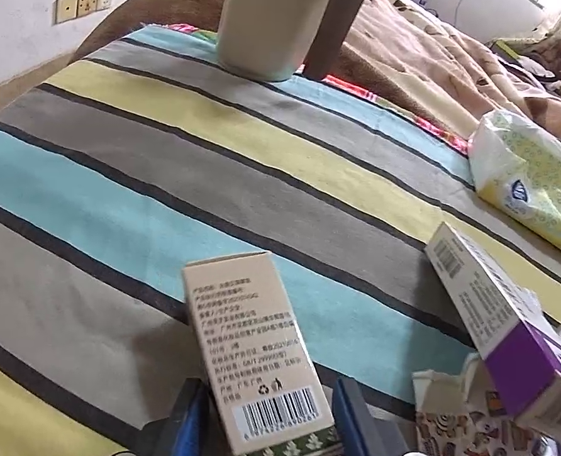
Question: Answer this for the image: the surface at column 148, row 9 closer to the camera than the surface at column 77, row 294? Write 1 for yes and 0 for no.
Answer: 0

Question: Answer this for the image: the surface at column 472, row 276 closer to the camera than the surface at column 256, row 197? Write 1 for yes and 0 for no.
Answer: 1

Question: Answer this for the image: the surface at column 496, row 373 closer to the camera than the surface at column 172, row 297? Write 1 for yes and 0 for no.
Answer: 1

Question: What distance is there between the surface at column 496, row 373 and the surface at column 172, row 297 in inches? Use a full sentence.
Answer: A straight line from the surface at column 496, row 373 to the surface at column 172, row 297 would be 4.7 inches long.

